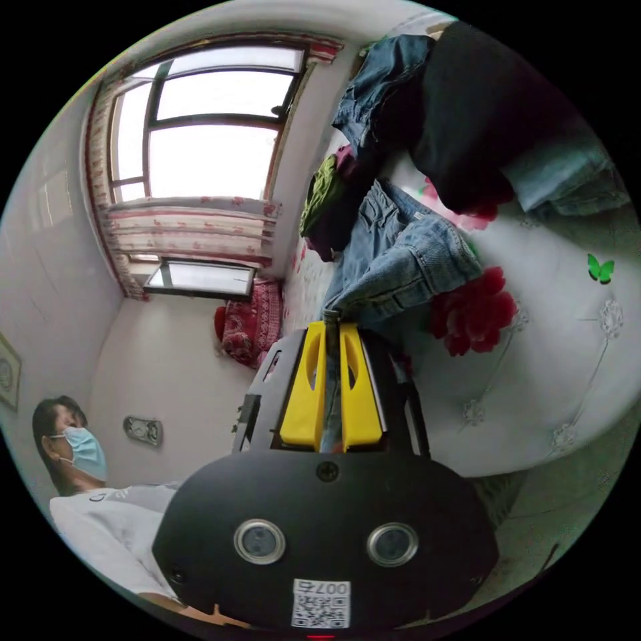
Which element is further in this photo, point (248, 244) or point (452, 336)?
point (248, 244)

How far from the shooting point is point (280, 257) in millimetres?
1923

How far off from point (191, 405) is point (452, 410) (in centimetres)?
224.7

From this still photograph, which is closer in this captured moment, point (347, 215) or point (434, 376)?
point (434, 376)

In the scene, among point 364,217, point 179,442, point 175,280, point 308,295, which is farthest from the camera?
point 175,280

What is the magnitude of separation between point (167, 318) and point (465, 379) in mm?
2667

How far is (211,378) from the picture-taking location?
5.954ft

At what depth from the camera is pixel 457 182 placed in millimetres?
147

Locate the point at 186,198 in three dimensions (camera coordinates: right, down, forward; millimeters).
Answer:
(-1186, -1128, 1159)

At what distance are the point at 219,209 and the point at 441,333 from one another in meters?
1.876

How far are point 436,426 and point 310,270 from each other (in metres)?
0.961

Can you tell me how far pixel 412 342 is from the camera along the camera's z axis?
0.276 meters

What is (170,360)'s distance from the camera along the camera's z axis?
5.630 feet

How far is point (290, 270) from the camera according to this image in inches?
69.65

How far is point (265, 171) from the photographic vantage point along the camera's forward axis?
4.209ft

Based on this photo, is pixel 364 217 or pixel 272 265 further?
pixel 272 265

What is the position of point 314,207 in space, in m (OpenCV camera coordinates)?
(-0.023, -0.349, 0.483)

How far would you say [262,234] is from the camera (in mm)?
1650

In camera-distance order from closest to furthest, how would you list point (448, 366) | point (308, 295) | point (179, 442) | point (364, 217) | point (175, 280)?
point (448, 366), point (364, 217), point (308, 295), point (179, 442), point (175, 280)

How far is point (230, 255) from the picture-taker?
1786 millimetres

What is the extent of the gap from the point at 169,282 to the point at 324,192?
2276 mm

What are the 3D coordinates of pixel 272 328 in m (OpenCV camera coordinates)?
(-0.496, 0.005, 1.858)

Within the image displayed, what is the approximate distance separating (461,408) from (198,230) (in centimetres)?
213.7
